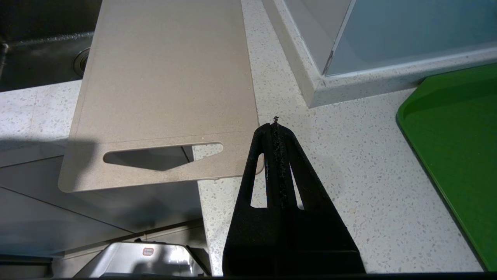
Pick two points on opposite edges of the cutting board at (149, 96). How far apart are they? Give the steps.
True span ≈ 24.9 cm
Opposite edges: (79, 96), (253, 96)
Span in the image = 253 - 79 = 174 px
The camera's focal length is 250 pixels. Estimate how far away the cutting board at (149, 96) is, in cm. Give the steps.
Distance = focal length · true span / span in the image = 250 · 24.9 / 174 = 35.8 cm
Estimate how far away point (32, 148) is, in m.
0.333
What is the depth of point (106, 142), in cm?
32.3
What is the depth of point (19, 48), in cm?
67.4
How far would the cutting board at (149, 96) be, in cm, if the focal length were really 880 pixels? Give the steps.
Distance = focal length · true span / span in the image = 880 · 24.9 / 174 = 125.9 cm
